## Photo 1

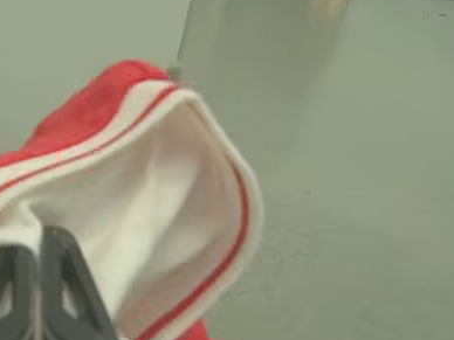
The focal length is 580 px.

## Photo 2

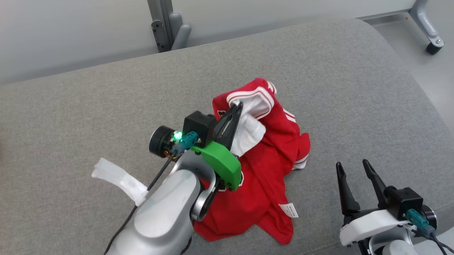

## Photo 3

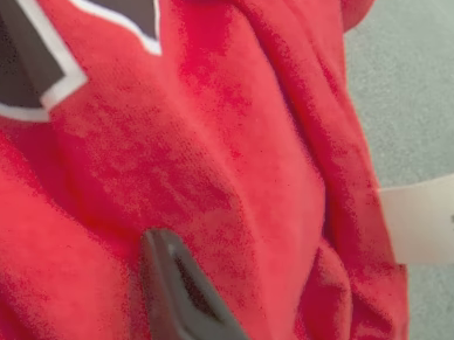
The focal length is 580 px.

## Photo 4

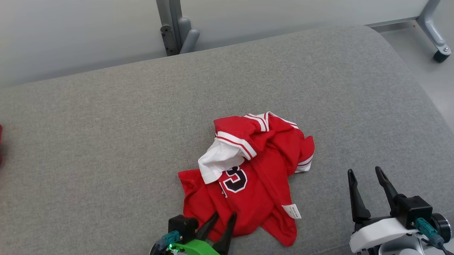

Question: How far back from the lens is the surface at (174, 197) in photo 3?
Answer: 9.9 cm

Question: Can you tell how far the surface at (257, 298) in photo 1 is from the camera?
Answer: 40.6 cm

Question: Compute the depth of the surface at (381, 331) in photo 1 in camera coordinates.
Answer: 42.6 cm

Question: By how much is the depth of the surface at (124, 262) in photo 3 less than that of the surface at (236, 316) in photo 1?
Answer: 27.9 cm

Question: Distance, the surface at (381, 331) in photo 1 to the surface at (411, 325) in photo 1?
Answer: 3.0 cm

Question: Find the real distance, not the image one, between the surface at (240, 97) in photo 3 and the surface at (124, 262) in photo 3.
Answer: 4.8 cm

